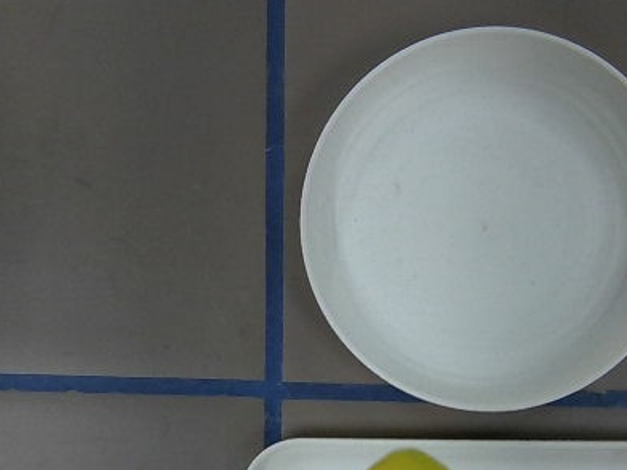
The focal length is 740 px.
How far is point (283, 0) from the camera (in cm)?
40.7
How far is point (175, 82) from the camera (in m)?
0.413
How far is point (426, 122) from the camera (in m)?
0.402
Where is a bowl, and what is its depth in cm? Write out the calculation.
Position in the image: (493, 211)
Edges: (493, 27), (493, 410)
Size in pixels = 410 - 27 = 383 px
Real size ≈ 19.8 cm
Distance from the camera = focal length * real size / size in pixels = 740 * 19.8 / 383 = 38.3 cm
